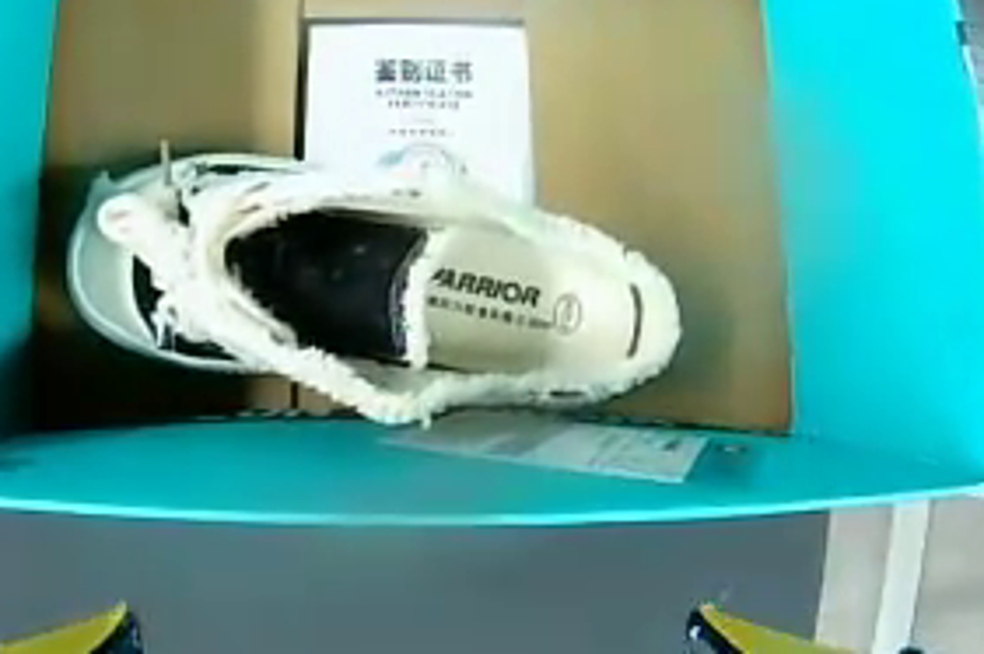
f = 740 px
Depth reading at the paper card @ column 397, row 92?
approximately 0.344 metres

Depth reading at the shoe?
approximately 0.253 metres

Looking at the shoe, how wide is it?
approximately 0.082 metres

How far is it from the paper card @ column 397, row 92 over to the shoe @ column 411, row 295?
approximately 0.143 metres

